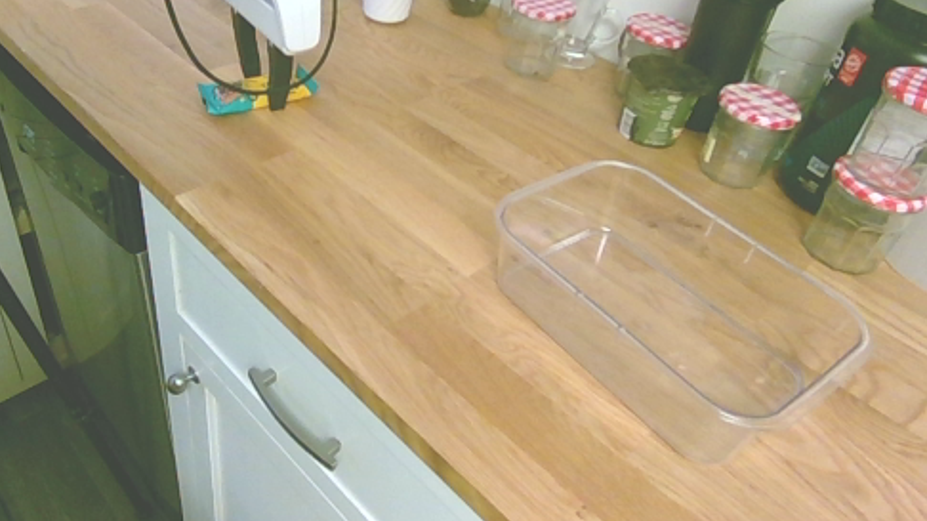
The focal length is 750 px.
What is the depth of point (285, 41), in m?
0.73
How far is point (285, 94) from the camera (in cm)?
83.1
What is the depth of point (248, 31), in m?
0.86
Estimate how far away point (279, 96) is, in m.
0.83
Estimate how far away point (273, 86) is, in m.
0.82
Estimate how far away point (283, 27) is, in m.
0.72
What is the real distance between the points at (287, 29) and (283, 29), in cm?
0.4
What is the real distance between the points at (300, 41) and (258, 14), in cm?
6.8
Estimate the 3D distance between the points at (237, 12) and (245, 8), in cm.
4.6
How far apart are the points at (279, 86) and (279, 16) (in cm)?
11.4
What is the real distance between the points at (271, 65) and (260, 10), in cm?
6.3
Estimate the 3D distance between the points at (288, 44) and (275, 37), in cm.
2.7
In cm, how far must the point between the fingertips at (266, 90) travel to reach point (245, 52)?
5.0
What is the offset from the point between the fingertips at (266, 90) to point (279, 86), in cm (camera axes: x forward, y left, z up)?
-5.3, -2.3, -0.4
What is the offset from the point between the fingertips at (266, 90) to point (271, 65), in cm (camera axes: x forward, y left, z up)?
-6.8, -1.7, 1.6
